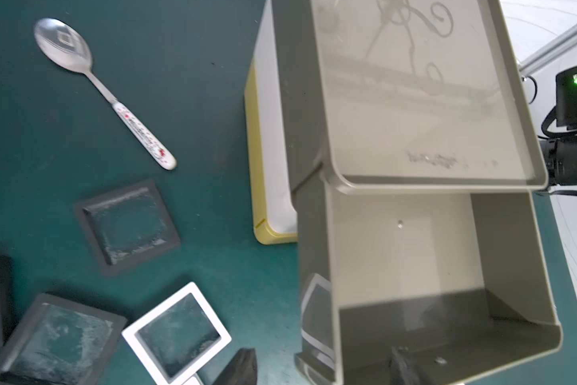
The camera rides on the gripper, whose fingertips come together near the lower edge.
Operator: Alignment to the spoon, two components please: lateral and vertical. Give it in cm.
Robot: left: 25.9 centimeters and up: 10.8 centimeters
Operator: How far must the end effector move forward until its tips are level with the spoon in cm?
Robot: 24.5 centimeters
